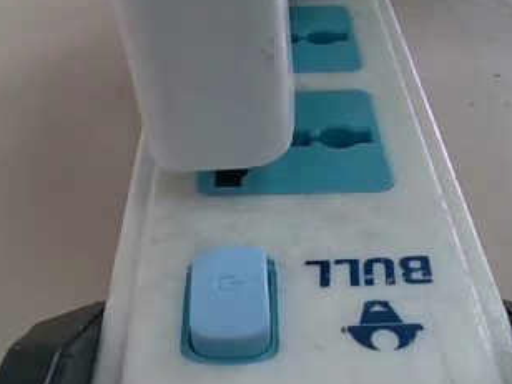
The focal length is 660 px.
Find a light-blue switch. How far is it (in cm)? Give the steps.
Pixel: (228, 305)
Opposite edges: (189, 305), (268, 301)
Size in the image = √((268 − 189)² + (305 − 301)²) = 79 px
True size ≈ 1.1 cm
Distance = focal length × true size ÷ size in the image = 660 × 1.1 ÷ 79 = 9.2 cm
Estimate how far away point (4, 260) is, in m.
0.137
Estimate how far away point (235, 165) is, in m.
0.101
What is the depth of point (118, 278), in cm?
9.6
